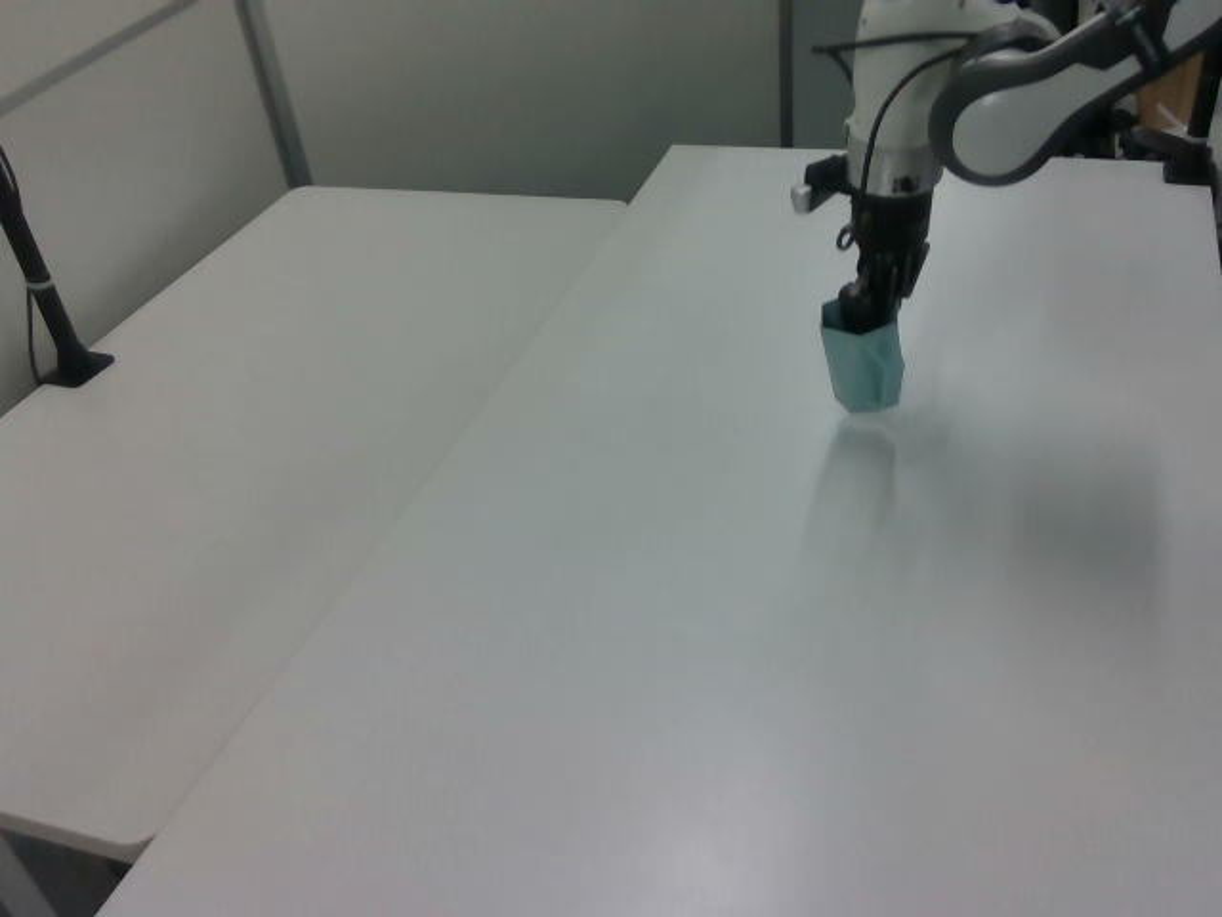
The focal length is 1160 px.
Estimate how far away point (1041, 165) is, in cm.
93.3
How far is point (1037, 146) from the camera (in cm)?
91.4
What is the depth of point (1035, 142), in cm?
91.2
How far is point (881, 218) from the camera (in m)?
1.090
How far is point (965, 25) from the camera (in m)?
0.976
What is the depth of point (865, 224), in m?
1.105
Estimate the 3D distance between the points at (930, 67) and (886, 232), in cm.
16.1
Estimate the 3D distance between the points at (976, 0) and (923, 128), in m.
0.110
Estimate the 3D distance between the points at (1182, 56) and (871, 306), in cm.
36.0
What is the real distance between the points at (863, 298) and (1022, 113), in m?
0.261
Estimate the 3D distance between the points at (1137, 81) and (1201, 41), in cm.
4.9
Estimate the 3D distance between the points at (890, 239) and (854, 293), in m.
0.061
